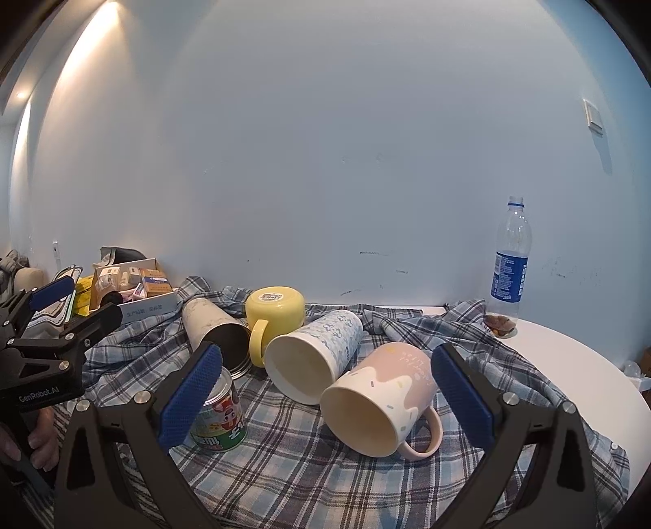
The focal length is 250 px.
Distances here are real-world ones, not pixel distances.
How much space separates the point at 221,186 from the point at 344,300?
36.7 cm

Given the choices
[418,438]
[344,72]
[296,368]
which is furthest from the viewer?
[344,72]

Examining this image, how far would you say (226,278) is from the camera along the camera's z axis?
551 millimetres

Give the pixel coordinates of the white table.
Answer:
(578, 366)

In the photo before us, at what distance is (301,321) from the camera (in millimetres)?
334

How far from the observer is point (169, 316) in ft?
1.294

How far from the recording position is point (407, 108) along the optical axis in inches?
15.58

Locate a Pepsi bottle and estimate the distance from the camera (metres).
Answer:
(509, 261), 0.325 metres

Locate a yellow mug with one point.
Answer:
(275, 315)

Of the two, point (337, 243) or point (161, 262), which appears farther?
point (161, 262)

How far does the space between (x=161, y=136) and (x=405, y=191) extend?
1.990 ft

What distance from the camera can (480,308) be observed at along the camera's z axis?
384 mm

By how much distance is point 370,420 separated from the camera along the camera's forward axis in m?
0.170

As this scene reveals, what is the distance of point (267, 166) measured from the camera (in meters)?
0.470

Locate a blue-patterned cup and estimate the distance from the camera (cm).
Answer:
(315, 356), 24.0 cm

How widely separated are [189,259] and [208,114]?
354mm

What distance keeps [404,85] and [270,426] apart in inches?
23.61

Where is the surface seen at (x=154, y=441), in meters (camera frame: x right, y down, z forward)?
(-0.046, 0.046, 0.044)

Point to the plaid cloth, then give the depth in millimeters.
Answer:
(285,468), 172 millimeters

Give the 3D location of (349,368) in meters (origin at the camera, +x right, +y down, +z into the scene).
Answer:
(0.034, 0.131, 0.319)

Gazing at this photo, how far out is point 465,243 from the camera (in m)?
0.457

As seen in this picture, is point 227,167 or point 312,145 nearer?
point 312,145
